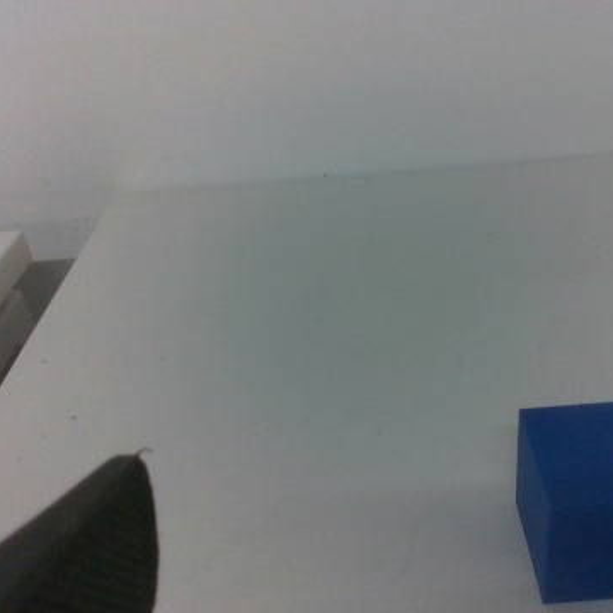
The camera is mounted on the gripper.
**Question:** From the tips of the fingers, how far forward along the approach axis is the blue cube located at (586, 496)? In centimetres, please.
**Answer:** 11.4 cm

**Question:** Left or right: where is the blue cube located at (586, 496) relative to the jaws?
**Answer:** right

